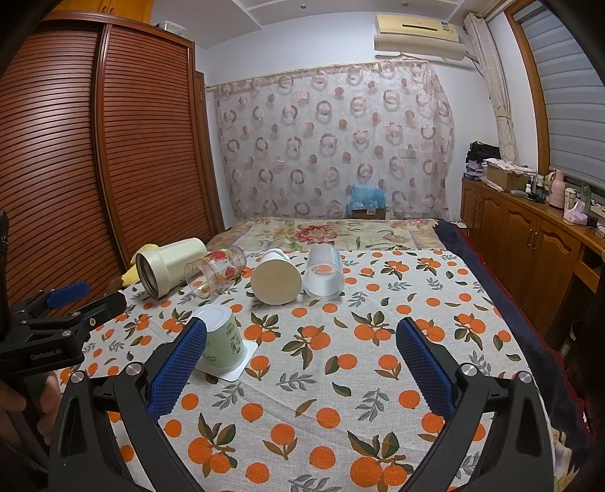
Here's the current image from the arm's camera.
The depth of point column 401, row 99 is 1.623 m.
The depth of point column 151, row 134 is 0.887 m.
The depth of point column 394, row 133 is 1.793 m.
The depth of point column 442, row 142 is 1.672 m.
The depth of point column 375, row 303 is 0.309 m.
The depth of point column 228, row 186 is 2.369 m.
